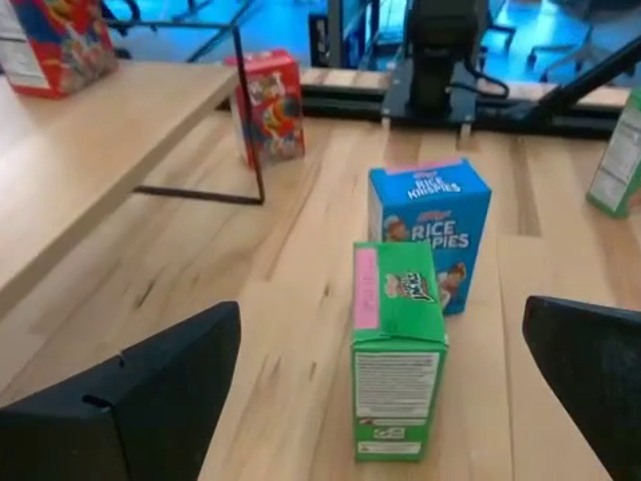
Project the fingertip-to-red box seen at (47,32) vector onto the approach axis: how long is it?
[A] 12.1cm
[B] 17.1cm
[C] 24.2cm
[C] 24.2cm

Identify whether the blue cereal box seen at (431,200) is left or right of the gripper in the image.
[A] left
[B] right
[B] right

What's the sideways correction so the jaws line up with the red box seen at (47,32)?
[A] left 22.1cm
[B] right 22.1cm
[A] left 22.1cm

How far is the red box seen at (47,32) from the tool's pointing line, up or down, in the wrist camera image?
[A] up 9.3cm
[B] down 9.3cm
[A] up 9.3cm

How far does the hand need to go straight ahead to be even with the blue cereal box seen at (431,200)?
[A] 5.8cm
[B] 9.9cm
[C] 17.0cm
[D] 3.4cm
[C] 17.0cm

